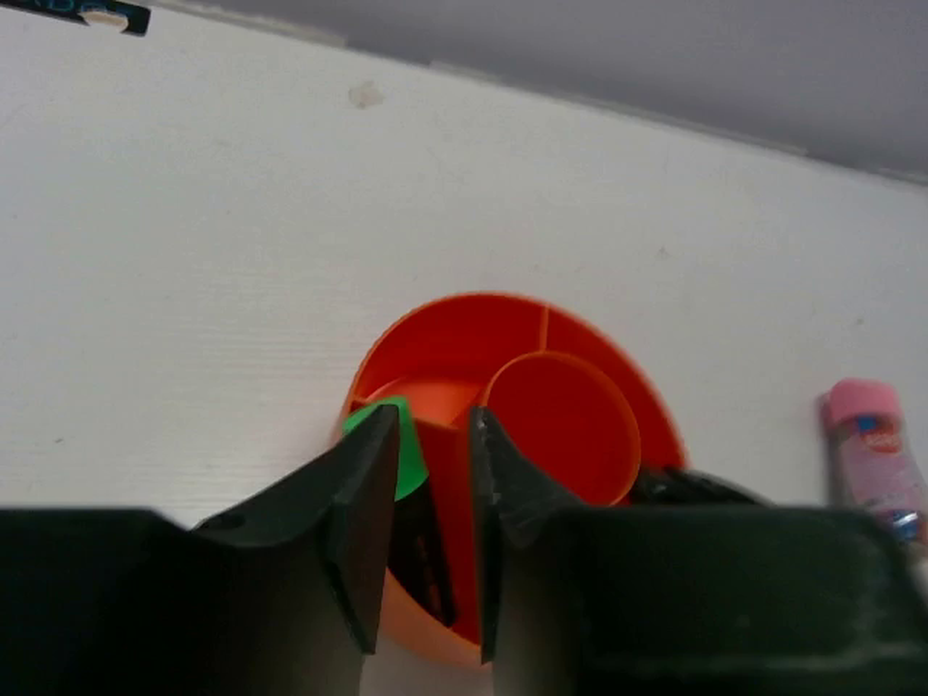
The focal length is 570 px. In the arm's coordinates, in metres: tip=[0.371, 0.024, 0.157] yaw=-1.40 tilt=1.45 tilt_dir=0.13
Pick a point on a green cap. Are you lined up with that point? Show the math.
Green cap: pixel (413, 471)
Where the gripper would land if lowered straight down: (334, 548)
Gap right in the picture ≈ 0.011 m
Gap up in the picture ≈ 0.006 m
Picture right, in the arm's axes = (cos(yaw), sin(yaw)) = (cos(-1.40), sin(-1.40)) = (0.170, -0.985)
Picture up, in the arm's axes = (-sin(yaw), cos(yaw)) = (0.985, 0.170)
Move = gap right × picture right + gap up × picture up = 0.011 × (0.170, -0.985) + 0.006 × (0.985, 0.170) = (0.008, -0.010) m
New position = tip + move = (0.371, 0.024) + (0.008, -0.010) = (0.379, 0.014) m
Distance to move = √(0.008² + (-0.010)²) = 0.013 m
Lined up (within 0.02 m)? 0.013 < 0.02, so yes
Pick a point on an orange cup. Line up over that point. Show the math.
Orange cup: pixel (566, 413)
Where the gripper would land if lowered straight down: (334, 548)
Gap right in the picture ≈ 0.072 m
Gap up in the picture ≈ 0.037 m
Picture right, in the arm's axes = (cos(yaw), sin(yaw)) = (cos(-1.40), sin(-1.40)) = (0.170, -0.985)
Picture up, in the arm's axes = (-sin(yaw), cos(yaw)) = (0.985, 0.170)
Move = gap right × picture right + gap up × picture up = 0.072 × (0.170, -0.985) + 0.037 × (0.985, 0.170) = (0.049, -0.065) m
New position = tip + move = (0.371, 0.024) + (0.049, -0.065) = (0.420, -0.041) m
Distance to move = √(0.049² + (-0.065)²) = 0.081 m
Lined up already (within 0.02 m)? 0.081 ≥ 0.02, so no
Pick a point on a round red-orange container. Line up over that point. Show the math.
Round red-orange container: pixel (440, 358)
Where the gripper would land if lowered straight down: (334, 548)
Gap right in the picture ≈ 0.038 m
Gap up in the picture ≈ 0.092 m
Picture right, in the arm's axes = (cos(yaw), sin(yaw)) = (cos(-1.40), sin(-1.40)) = (0.170, -0.985)
Picture up, in the arm's axes = (-sin(yaw), cos(yaw)) = (0.985, 0.170)
Move = gap right × picture right + gap up × picture up = 0.038 × (0.170, -0.985) + 0.092 × (0.985, 0.170) = (0.097, -0.022) m
New position = tip + move = (0.371, 0.024) + (0.097, -0.022) = (0.468, 0.002) m
Distance to move = √(0.097² + (-0.022)²) = 0.099 m
Lined up already (within 0.02 m)? 0.099 ≥ 0.02, so no
